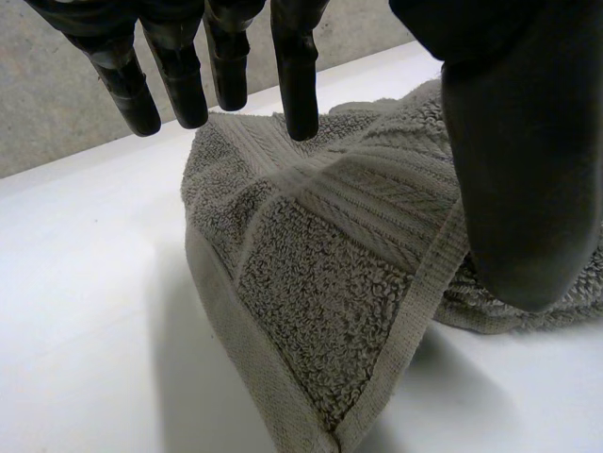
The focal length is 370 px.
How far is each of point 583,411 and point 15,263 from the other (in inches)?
13.85

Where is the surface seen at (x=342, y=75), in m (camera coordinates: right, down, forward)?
(0.071, -0.276, 0.657)

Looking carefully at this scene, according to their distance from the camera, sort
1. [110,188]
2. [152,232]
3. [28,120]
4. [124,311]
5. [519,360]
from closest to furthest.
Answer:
[519,360], [124,311], [152,232], [110,188], [28,120]

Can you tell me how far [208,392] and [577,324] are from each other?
0.452 ft

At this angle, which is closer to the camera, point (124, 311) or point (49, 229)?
point (124, 311)

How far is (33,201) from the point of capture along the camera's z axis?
16.70 inches

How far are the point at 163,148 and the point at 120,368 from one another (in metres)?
0.384

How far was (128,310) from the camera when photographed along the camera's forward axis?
195 mm

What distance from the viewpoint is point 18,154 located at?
0.597 m

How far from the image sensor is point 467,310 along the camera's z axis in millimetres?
136

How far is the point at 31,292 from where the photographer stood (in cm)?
23.9

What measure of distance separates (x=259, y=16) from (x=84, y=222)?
1.709 ft

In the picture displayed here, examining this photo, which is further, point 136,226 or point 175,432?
point 136,226

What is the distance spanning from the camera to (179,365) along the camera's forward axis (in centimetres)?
15.5

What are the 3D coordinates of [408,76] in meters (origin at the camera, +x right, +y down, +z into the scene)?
(0.148, -0.213, 0.513)

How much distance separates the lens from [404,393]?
0.409 ft

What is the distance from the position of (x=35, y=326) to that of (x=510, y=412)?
231mm

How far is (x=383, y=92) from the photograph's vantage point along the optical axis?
46.4cm

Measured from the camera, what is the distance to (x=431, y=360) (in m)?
0.132

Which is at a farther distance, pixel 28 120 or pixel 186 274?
pixel 28 120

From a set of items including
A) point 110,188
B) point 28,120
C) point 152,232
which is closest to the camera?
point 152,232

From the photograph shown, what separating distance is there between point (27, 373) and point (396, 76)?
533 mm

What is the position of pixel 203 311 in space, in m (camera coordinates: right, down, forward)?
(-0.048, 0.040, 0.180)
